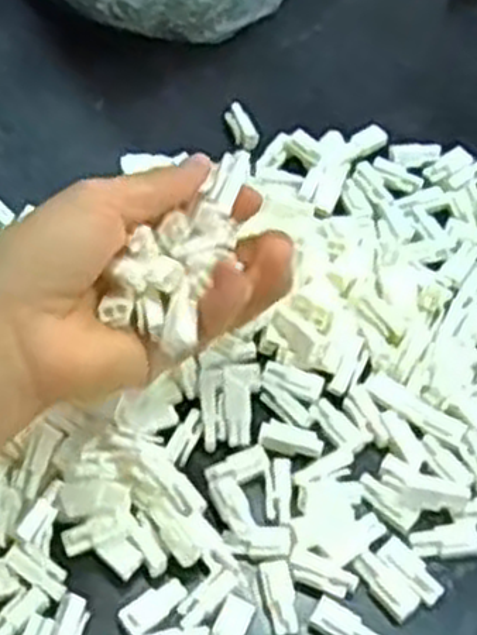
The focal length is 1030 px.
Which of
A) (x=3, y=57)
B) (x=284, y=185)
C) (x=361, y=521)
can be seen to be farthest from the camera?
(x=3, y=57)

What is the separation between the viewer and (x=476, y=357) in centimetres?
44.7

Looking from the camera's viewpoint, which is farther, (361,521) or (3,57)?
(3,57)

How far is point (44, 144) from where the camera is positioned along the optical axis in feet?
1.695

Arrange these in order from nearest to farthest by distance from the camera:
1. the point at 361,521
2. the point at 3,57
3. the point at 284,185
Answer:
the point at 361,521 → the point at 284,185 → the point at 3,57

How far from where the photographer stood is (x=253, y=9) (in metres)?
0.571

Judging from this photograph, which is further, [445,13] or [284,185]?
[445,13]

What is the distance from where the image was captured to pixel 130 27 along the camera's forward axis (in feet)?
1.760

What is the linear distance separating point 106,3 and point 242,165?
18.5 centimetres

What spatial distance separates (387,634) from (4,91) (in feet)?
1.079

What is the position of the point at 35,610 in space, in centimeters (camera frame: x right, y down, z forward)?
(-7.2, 10.2, 37.4)

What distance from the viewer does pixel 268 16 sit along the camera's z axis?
0.583 m

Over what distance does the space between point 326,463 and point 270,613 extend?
0.201 feet

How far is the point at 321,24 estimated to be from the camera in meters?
0.588

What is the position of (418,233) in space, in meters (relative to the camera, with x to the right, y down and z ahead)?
(0.083, -0.040, 0.485)

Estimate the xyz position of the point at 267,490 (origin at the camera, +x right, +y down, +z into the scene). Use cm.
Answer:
(1.0, 6.5, 40.6)

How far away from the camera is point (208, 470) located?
0.408 metres

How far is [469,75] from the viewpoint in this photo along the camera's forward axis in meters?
0.569

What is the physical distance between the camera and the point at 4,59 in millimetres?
554

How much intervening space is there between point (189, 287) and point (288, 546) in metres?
0.104

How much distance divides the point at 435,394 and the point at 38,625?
0.588 feet

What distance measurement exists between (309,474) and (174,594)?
69 millimetres
